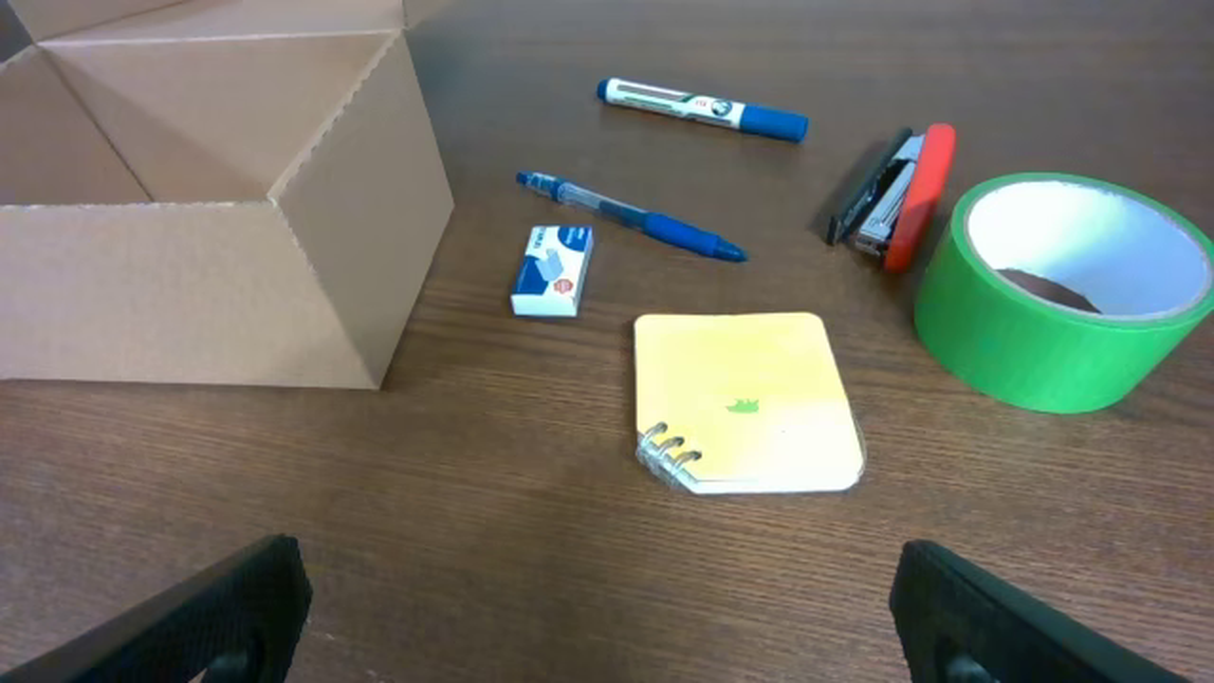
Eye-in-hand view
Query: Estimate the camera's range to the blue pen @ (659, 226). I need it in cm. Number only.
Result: 31.8
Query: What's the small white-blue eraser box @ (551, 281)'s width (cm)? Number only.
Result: 3.1
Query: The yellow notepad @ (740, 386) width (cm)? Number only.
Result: 8.1
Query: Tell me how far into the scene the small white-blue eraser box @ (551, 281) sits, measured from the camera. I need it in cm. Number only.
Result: 29.0
